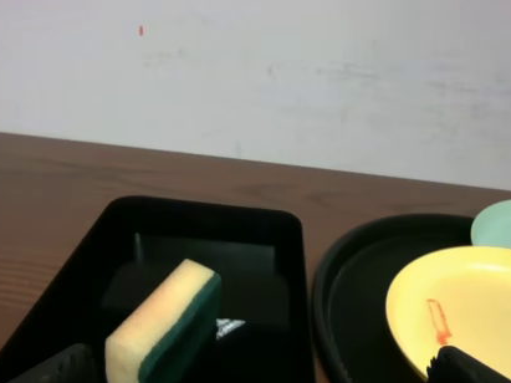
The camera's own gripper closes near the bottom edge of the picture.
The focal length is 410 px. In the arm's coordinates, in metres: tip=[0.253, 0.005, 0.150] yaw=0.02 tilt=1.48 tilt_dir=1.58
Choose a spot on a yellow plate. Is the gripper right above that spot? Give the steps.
Yellow plate: at (510, 325)
Where the gripper would land: below the picture
Offset right in the picture ≈ 0.221 m
Offset up in the picture ≈ 0.178 m
Picture right, in the arm's axes = (cos(yaw), sin(yaw)) = (cos(0.02), sin(0.02)) = (1.000, 0.020)
Picture up, in the arm's axes = (-sin(yaw), cos(yaw)) = (-0.020, 1.000)
Move = offset right * picture right + offset up * picture up = 0.221 * (1.000, 0.020) + 0.178 * (-0.020, 1.000) = (0.217, 0.182) m
Goal = tip + move = (0.253, 0.005) + (0.217, 0.182) = (0.470, 0.187) m
Length of the move = sqrt(0.217^2 + 0.182^2) = 0.283 m
Lined up (within 0.02 m)? 0.283 >= 0.02, so no
